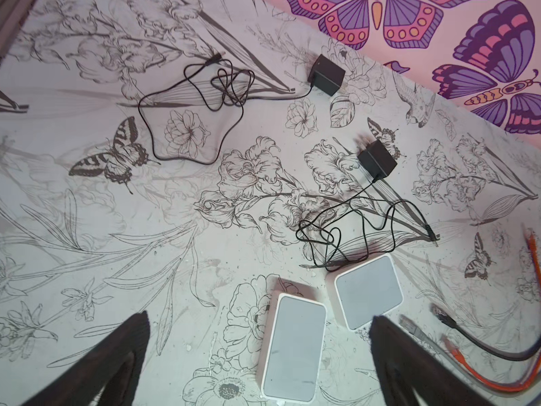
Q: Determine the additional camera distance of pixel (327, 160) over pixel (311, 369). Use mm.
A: 84 mm
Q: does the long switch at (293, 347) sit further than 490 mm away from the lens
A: no
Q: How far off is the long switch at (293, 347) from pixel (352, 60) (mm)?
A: 439 mm
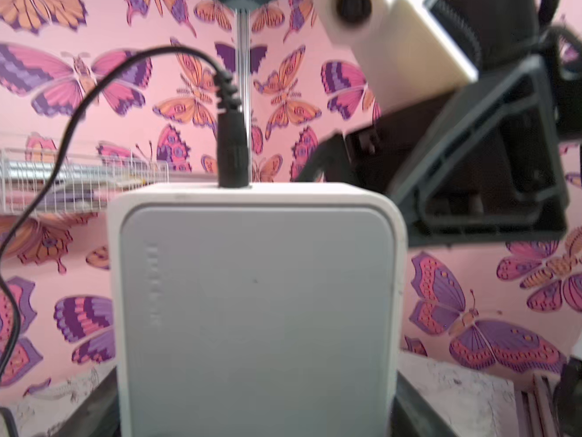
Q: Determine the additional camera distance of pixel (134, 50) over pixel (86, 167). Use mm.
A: 129 mm
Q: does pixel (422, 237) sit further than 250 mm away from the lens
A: no
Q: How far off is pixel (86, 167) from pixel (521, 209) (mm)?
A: 674 mm
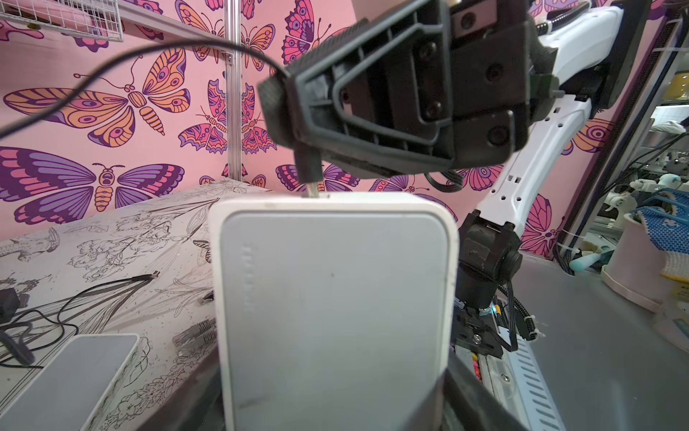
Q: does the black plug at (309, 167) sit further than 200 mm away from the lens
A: no
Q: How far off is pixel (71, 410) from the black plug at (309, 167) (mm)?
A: 310 mm
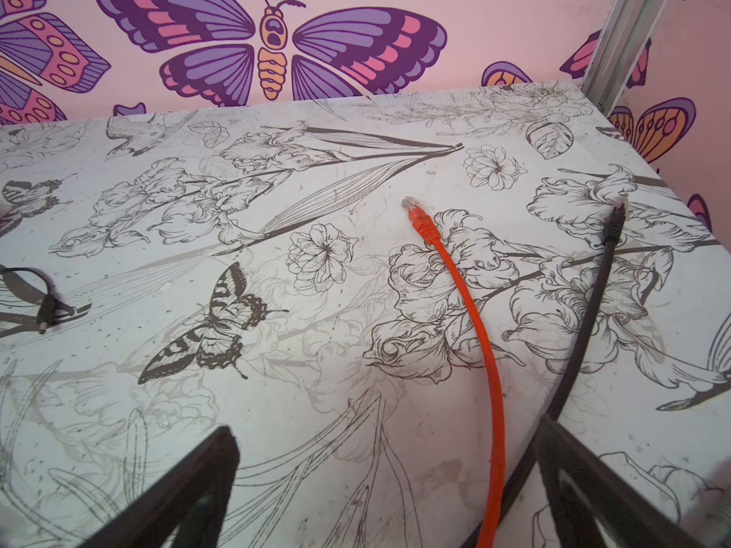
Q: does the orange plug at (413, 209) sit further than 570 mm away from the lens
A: no
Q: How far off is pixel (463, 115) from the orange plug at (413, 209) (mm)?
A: 167 mm
